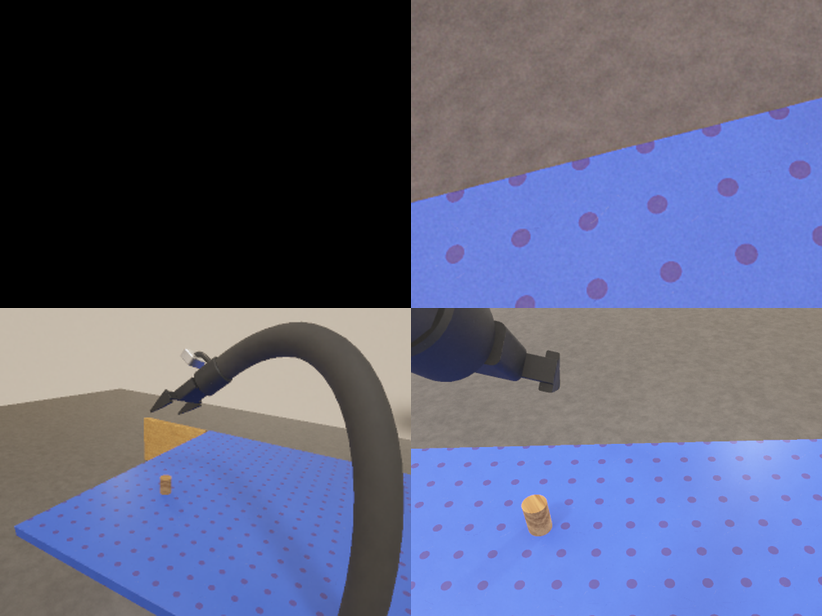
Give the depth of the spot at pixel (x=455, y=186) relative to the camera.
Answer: 5 feet
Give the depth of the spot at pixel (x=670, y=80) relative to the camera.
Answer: 5 feet
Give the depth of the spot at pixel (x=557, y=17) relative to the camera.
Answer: 5 feet
